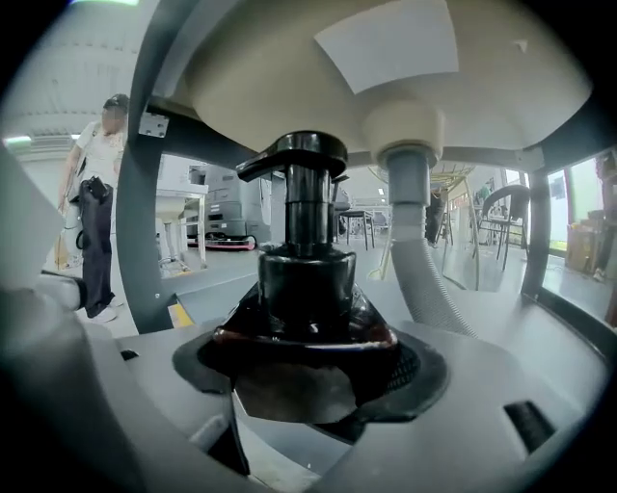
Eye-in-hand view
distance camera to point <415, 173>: 4.0 in
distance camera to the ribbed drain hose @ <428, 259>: 4.0 in
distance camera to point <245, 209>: 50.7 in
